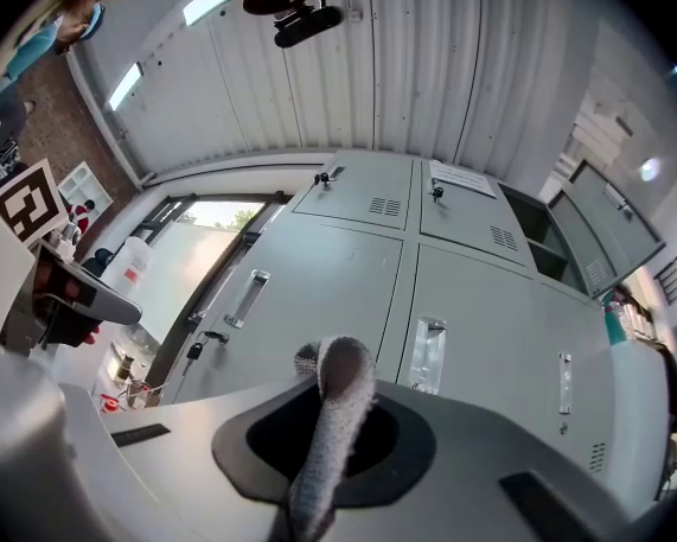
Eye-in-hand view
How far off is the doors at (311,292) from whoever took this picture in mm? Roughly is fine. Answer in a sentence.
The camera's distance to the doors at (311,292) comes out to 279 mm.
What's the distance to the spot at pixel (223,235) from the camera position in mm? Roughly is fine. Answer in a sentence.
The depth of the spot at pixel (223,235) is 1662 mm.
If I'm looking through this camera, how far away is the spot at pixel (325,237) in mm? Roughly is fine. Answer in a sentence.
The spot at pixel (325,237) lies at roughly 350 mm from the camera.
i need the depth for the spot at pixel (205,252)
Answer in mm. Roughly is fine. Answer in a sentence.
The spot at pixel (205,252) appears at a camera distance of 1530 mm.
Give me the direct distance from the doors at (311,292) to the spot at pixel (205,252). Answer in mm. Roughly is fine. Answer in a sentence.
Measured in 3D, the distance from the doors at (311,292) to the spot at pixel (205,252) is 1795 mm.
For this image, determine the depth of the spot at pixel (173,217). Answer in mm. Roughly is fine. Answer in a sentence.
Relative to the camera, the spot at pixel (173,217) sits at a depth of 2070 mm.
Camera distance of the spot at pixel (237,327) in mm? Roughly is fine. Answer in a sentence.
The camera sees the spot at pixel (237,327) at a depth of 247 mm.
